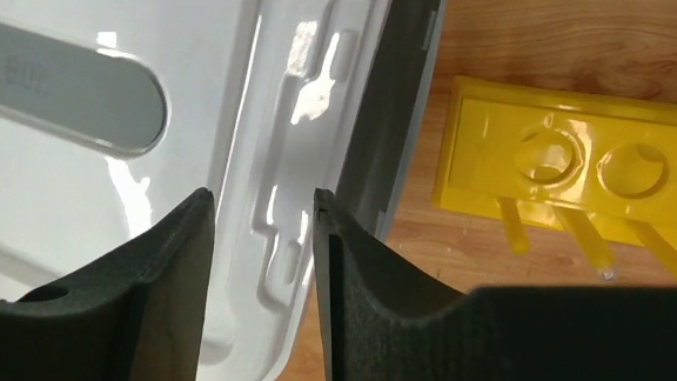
For the fingertips to be even with the lid, the arm must advance 3 inches.
The distance separating the yellow six-hole tube rack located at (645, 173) from the fingertips is 6 inches.
To bring the tool in line with the lid, nudge it left.
